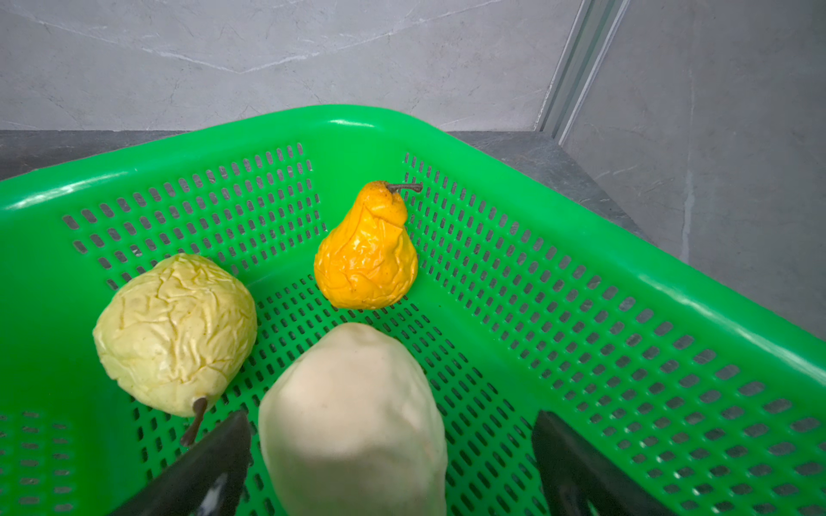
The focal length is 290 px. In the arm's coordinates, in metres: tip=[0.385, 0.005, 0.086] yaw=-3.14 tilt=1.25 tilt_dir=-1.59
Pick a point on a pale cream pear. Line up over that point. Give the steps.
Pale cream pear: pixel (353, 411)
Spot straight below the gripper: (398, 430)
Offset right in the image ≈ -0.016 m
Offset up in the image ≈ 0.004 m
Image right, in the arm's axes = (cos(yaw), sin(yaw)) = (cos(-3.14), sin(-3.14)) = (-1.000, -0.002)
Image up, in the arm's axes = (-sin(yaw), cos(yaw)) = (0.002, -1.000)
Move = offset right × image right + offset up × image up = -0.016 × (-1.000, -0.002) + 0.004 × (0.002, -1.000) = (0.016, -0.004) m
Goal = tip + move = (0.385, 0.005) + (0.016, -0.004) = (0.401, 0.001) m
Length of the move = √(0.016² + (-0.004)²) = 0.016 m
Already lined up (within 0.02 m)? 0.016 < 0.02, so yes
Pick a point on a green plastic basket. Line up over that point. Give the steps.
Green plastic basket: pixel (581, 313)
Spot straight below the gripper: (398, 430)
Offset right in the image ≈ 0.089 m
Offset up in the image ≈ 0.052 m
Image right, in the arm's axes = (cos(yaw), sin(yaw)) = (cos(-3.14), sin(-3.14)) = (-1.000, -0.002)
Image up, in the arm's axes = (-sin(yaw), cos(yaw)) = (0.002, -1.000)
Move = offset right × image right + offset up × image up = 0.089 × (-1.000, -0.002) + 0.052 × (0.002, -1.000) = (-0.089, -0.052) m
Goal = tip + move = (0.385, 0.005) + (-0.089, -0.052) = (0.296, -0.047) m
Length of the move = √((-0.089)² + (-0.052)²) = 0.103 m
Already lined up (within 0.02 m)? 0.103 ≥ 0.02, so no
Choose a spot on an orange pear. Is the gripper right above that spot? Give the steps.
Orange pear: pixel (366, 263)
Spot straight below the gripper: (398, 430)
Offset right in the image ≈ -0.019 m
Offset up in the image ≈ 0.087 m
Image right, in the arm's axes = (cos(yaw), sin(yaw)) = (cos(-3.14), sin(-3.14)) = (-1.000, -0.002)
Image up, in the arm's axes = (-sin(yaw), cos(yaw)) = (0.002, -1.000)
Move = offset right × image right + offset up × image up = -0.019 × (-1.000, -0.002) + 0.087 × (0.002, -1.000) = (0.019, -0.087) m
Goal = tip + move = (0.385, 0.005) + (0.019, -0.087) = (0.404, -0.082) m
Length of the move = √(0.019² + (-0.087)²) = 0.089 m
Lined up (within 0.02 m)? 0.089 ≥ 0.02, so no
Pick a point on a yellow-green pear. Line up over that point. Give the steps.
Yellow-green pear: pixel (177, 332)
Spot straight below the gripper: (398, 430)
Offset right in the image ≈ -0.096 m
Offset up in the image ≈ 0.035 m
Image right, in the arm's axes = (cos(yaw), sin(yaw)) = (cos(-3.14), sin(-3.14)) = (-1.000, -0.002)
Image up, in the arm's axes = (-sin(yaw), cos(yaw)) = (0.002, -1.000)
Move = offset right × image right + offset up × image up = -0.096 × (-1.000, -0.002) + 0.035 × (0.002, -1.000) = (0.096, -0.035) m
Goal = tip + move = (0.385, 0.005) + (0.096, -0.035) = (0.481, -0.030) m
Length of the move = √(0.096² + (-0.035)²) = 0.102 m
Already lined up (within 0.02 m)? 0.102 ≥ 0.02, so no
